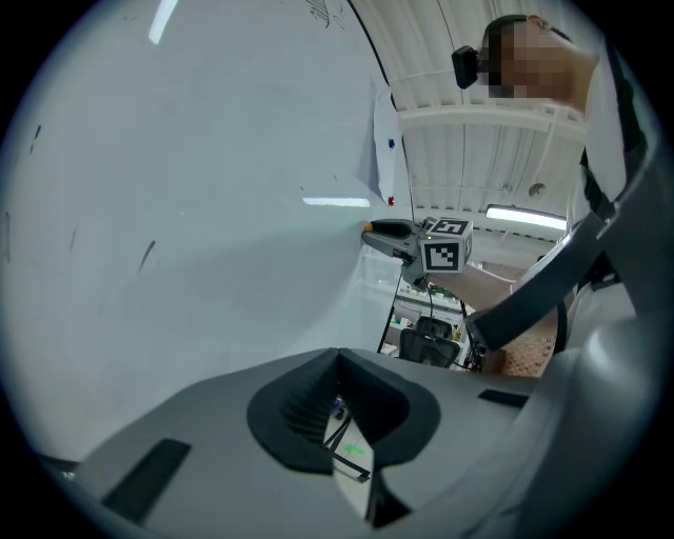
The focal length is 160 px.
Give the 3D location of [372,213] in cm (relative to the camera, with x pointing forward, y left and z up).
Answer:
(35.5, -8.4, 12.9)

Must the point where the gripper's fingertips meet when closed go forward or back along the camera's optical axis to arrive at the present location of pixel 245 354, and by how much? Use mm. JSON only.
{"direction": "forward", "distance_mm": 36}

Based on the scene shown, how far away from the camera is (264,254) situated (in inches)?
5.86

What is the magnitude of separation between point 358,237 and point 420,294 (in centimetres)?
210.7

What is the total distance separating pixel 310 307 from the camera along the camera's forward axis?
229 millimetres

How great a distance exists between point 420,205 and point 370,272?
2.590 meters

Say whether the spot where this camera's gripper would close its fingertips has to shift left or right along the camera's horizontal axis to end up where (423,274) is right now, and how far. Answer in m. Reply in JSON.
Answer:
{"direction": "right", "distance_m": 0.151}

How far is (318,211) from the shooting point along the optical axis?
0.201 metres

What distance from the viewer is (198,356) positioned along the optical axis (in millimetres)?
102

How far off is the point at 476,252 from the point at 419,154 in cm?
186.8

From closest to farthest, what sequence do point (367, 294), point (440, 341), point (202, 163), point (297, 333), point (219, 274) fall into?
point (202, 163) < point (219, 274) < point (297, 333) < point (367, 294) < point (440, 341)

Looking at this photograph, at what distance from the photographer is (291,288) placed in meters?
0.189

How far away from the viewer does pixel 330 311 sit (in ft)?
0.918

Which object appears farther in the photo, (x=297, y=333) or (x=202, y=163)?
(x=297, y=333)

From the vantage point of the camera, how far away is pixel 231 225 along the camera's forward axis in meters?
0.115

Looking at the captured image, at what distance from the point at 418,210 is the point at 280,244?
290.9cm

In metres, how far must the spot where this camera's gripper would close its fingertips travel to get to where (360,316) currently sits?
0.338

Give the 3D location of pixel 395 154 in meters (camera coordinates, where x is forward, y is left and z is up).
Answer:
(0.434, -0.192, 0.372)

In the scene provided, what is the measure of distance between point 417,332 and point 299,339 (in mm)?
1398

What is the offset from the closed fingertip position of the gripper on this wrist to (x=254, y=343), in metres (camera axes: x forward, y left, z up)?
(0.044, 0.098, -0.030)

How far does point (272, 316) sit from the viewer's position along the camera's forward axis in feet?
0.558

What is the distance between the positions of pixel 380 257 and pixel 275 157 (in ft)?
1.329

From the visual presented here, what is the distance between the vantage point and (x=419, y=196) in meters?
2.182

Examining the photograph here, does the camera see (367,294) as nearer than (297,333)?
No

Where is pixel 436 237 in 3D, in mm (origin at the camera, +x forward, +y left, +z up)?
(218, -154, 48)

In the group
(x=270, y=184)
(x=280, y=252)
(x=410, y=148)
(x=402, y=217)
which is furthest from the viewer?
(x=410, y=148)

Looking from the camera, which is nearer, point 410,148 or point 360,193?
point 360,193
